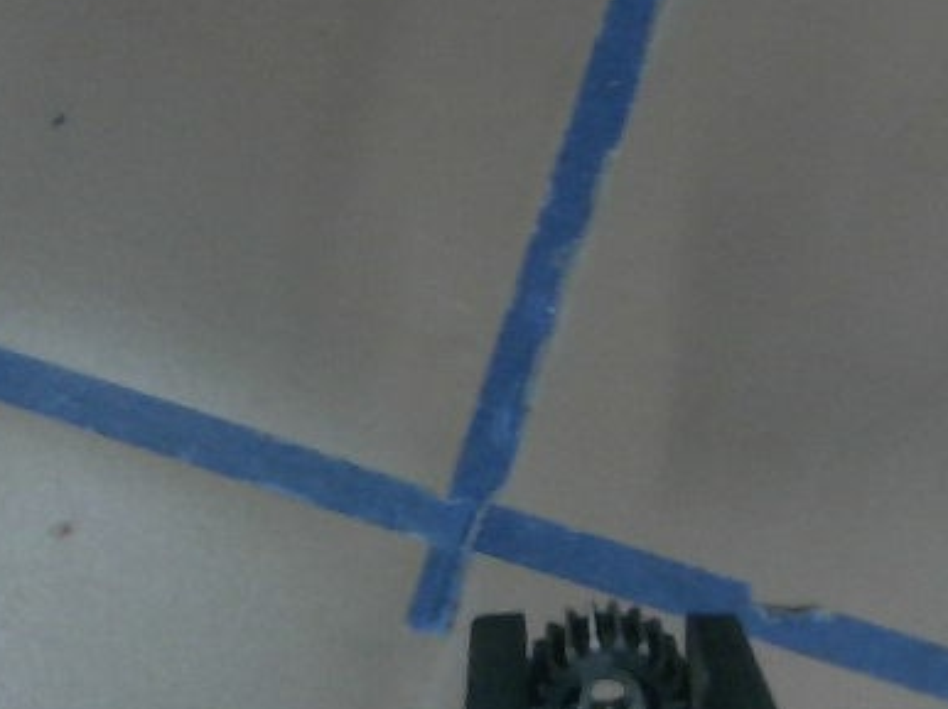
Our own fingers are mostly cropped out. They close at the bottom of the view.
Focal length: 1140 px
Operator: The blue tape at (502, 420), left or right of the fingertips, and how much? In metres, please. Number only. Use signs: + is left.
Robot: 0.016
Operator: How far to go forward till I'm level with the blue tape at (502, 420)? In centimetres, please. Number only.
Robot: 5.7
